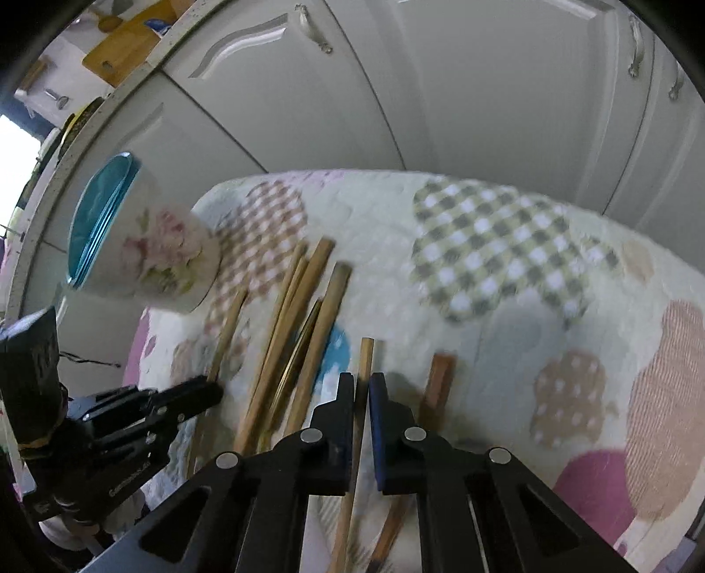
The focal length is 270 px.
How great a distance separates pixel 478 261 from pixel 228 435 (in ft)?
0.641

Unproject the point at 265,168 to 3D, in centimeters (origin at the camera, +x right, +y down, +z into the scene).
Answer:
(-28.1, -45.0, 72.8)

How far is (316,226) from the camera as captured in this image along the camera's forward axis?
18.3 cm

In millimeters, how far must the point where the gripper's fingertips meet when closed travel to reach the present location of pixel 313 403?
33

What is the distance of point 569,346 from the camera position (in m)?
0.102

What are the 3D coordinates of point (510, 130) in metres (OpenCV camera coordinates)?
(0.250, -0.296, 0.312)

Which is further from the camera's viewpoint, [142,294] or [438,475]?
[142,294]

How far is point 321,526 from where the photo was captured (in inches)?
4.71

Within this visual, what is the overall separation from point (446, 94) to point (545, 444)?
45.6 centimetres

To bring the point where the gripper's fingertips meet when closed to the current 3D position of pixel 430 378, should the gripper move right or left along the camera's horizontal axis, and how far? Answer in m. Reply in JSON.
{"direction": "right", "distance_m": 0.034}

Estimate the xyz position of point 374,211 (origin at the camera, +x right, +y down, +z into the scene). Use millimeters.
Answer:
(12, -66, 167)

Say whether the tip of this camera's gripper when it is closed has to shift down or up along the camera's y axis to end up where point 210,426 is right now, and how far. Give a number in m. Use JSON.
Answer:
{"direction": "down", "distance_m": 0.049}

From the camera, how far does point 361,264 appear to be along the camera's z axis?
0.160 metres

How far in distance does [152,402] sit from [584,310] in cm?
26.5

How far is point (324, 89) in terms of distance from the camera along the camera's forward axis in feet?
1.215

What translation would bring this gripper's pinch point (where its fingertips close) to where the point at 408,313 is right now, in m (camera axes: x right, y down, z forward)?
(0.026, -0.036, 0.011)

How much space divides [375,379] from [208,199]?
0.297 meters

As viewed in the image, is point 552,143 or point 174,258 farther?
point 552,143

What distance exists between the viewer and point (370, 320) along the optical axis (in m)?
0.148

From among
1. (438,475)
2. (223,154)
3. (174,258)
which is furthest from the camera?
(223,154)

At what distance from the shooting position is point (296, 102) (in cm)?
41.9

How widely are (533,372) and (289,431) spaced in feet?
0.433

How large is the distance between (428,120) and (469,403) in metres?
0.465

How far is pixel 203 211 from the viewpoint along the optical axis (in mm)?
269

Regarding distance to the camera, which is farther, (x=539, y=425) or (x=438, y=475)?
(x=539, y=425)

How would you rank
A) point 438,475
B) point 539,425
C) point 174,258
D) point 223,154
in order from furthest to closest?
point 223,154 → point 174,258 → point 539,425 → point 438,475

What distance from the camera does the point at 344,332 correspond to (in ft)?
0.498
